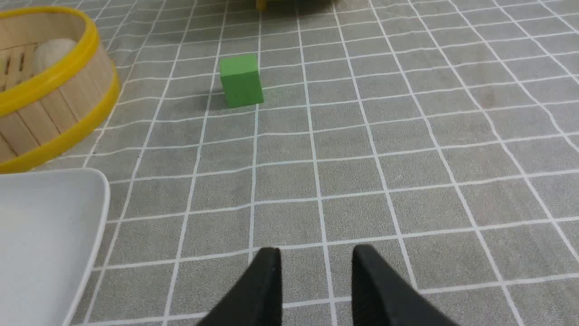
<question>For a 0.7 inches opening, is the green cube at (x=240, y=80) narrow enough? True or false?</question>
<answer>False</answer>
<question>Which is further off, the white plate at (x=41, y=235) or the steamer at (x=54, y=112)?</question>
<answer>steamer</answer>
